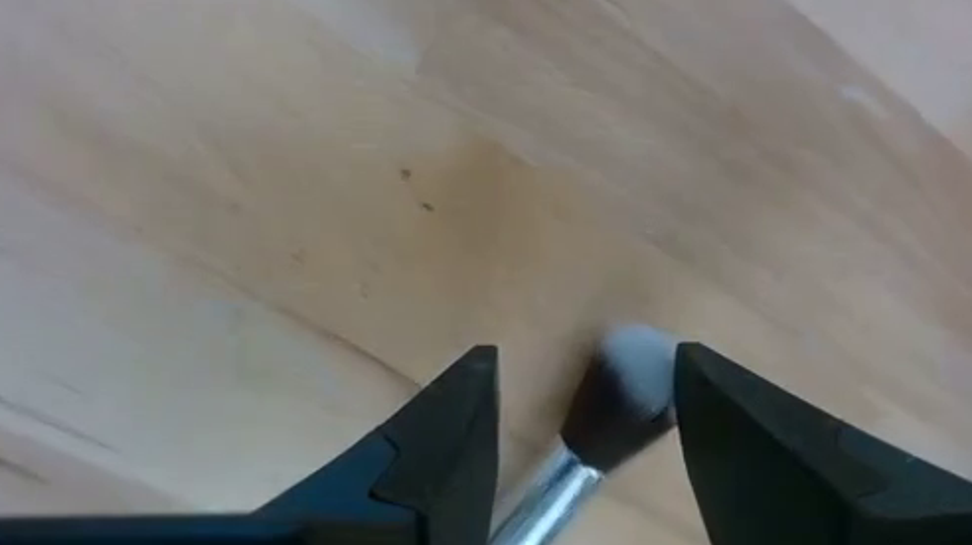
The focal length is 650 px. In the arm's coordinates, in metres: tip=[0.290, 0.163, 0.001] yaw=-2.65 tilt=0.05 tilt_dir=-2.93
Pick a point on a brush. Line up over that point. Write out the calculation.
Brush: pixel (617, 419)
Going straight down, the gripper lands at: (592, 348)
Error right in the image ≈ 0.005 m
Error up in the image ≈ -0.014 m
Image right, in the arm's axes = (cos(yaw), sin(yaw)) = (cos(-2.65), sin(-2.65)) = (-0.882, -0.472)
Image up, in the arm's axes = (-sin(yaw), cos(yaw)) = (0.472, -0.882)
Move = error right * image right + error up * image up = 0.005 * (-0.882, -0.472) + (-0.014) * (0.472, -0.882) = (-0.011, 0.010) m
Goal = tip + move = (0.290, 0.163) + (-0.011, 0.010) = (0.279, 0.173) m
Length of the move = sqrt((-0.011)^2 + 0.010^2) = 0.015 m
Lined up before moving (within 0.02 m)? 0.015 < 0.02, so yes
